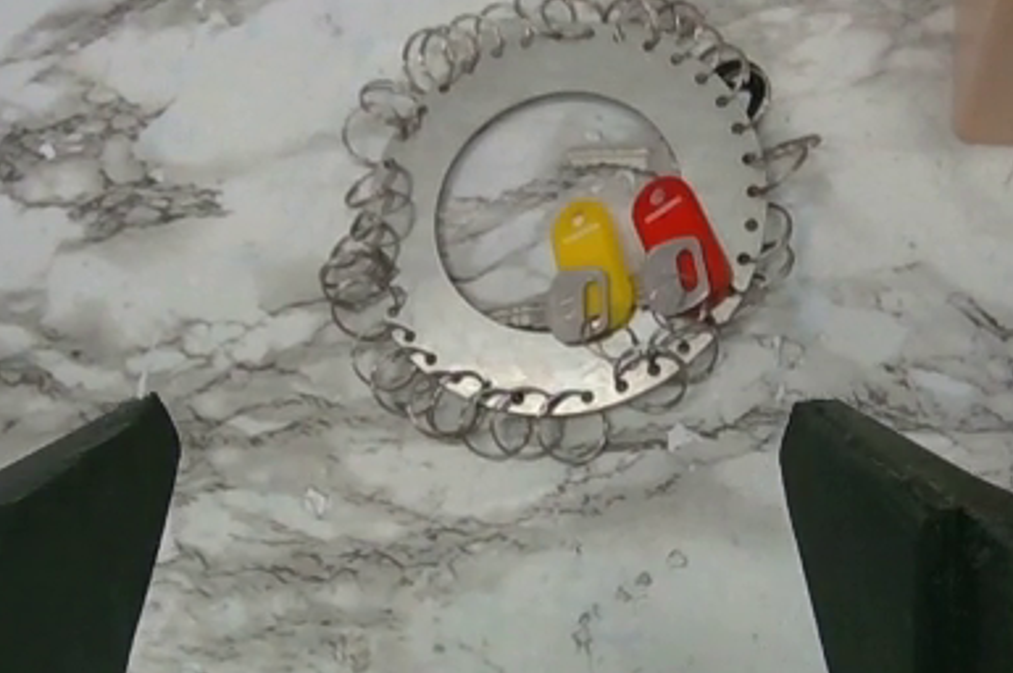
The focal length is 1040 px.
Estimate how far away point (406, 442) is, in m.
0.345
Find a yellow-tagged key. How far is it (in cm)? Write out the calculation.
Pixel: (590, 301)
Endpoints: (590, 201), (590, 340)
Size in the image = 340 - 201 = 139 px
Physical size ≈ 4.7 cm
Depth = focal length * physical size / size in the image = 1040 * 4.7 / 139 = 35.2 cm
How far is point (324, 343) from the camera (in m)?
0.363
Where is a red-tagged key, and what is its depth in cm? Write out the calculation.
Pixel: (685, 274)
Endpoints: (646, 252), (715, 234)
Size in the image = sqrt((715 - 646)^2 + (252 - 234)^2) = 71 px
Physical size ≈ 2.2 cm
Depth = focal length * physical size / size in the image = 1040 * 2.2 / 71 = 32.2 cm
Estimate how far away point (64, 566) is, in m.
0.112
